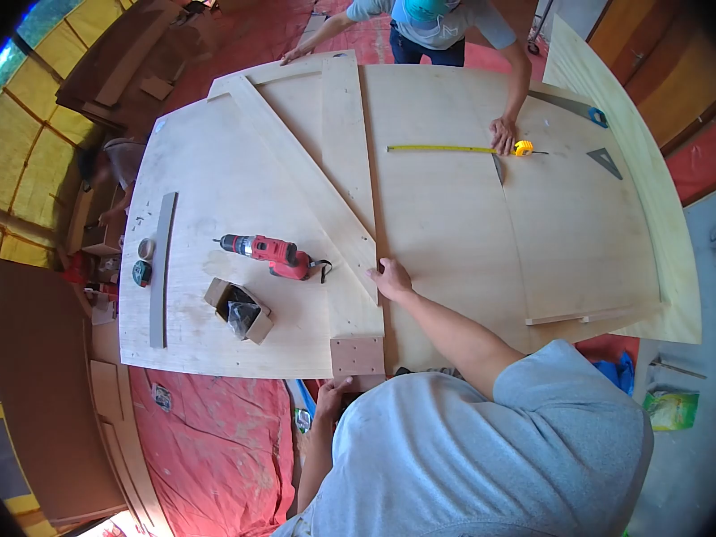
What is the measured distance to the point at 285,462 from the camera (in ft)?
4.401

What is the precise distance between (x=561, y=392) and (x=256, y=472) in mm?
1853

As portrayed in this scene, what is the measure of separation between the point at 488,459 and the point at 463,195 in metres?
0.791

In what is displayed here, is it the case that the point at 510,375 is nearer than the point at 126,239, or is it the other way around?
the point at 510,375

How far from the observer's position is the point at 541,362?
11.06 inches

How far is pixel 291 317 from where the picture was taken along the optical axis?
30.90 inches

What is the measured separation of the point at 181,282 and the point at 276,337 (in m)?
0.425

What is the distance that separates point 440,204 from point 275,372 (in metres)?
0.716

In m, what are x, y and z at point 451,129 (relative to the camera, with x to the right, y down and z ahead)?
(0.337, -0.508, 0.868)

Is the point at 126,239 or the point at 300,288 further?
the point at 126,239

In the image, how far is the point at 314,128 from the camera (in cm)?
89.4

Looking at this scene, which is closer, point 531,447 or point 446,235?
point 531,447

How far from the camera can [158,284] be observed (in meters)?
0.818

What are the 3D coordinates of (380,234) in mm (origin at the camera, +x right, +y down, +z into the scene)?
(64, -100, 806)

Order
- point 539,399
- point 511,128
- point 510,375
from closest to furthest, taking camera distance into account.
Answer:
point 539,399 → point 510,375 → point 511,128

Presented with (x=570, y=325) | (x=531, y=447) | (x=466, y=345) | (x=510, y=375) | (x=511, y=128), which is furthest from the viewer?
(x=511, y=128)

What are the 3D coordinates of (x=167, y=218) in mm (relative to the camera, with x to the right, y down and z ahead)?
(-734, -198, 865)

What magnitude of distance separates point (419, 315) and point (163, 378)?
195.5 cm

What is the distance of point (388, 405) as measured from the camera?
408 mm

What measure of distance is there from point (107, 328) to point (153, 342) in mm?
1570

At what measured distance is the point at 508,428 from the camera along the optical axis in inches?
8.15

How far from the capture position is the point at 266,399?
4.787 ft

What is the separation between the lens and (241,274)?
82.1 cm
